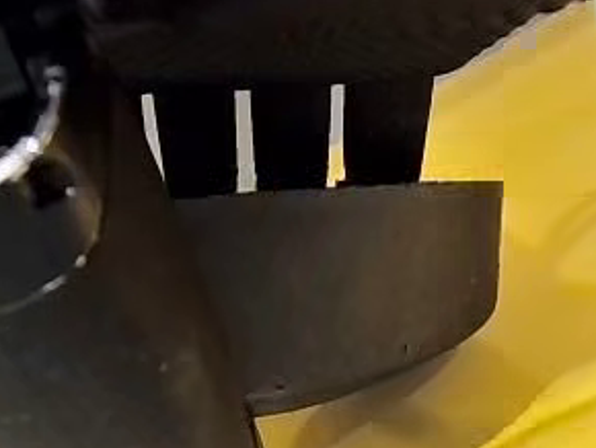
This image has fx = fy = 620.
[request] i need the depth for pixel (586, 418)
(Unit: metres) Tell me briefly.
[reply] The camera sees pixel (586, 418) at a depth of 0.121 m.
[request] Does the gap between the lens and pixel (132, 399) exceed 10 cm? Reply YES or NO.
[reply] NO.
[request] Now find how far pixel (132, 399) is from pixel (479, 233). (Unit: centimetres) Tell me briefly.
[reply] The estimated distance from pixel (132, 399) to pixel (479, 233) is 6.2 cm.
